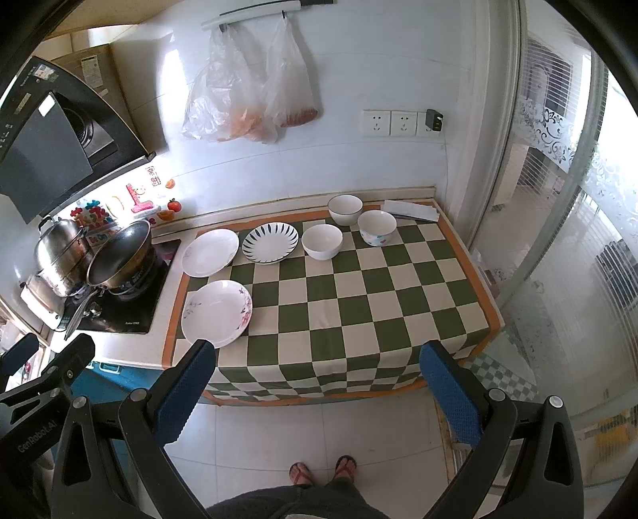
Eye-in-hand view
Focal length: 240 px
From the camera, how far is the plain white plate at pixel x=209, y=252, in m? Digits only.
0.775
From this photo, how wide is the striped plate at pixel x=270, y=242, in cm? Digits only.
18.3
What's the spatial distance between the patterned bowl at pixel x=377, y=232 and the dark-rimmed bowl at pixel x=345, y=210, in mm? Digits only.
141
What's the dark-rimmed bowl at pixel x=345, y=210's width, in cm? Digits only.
10.8
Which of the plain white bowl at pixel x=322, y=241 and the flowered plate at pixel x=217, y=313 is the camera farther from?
plain white bowl
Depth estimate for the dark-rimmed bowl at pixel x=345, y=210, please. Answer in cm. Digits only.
79.4
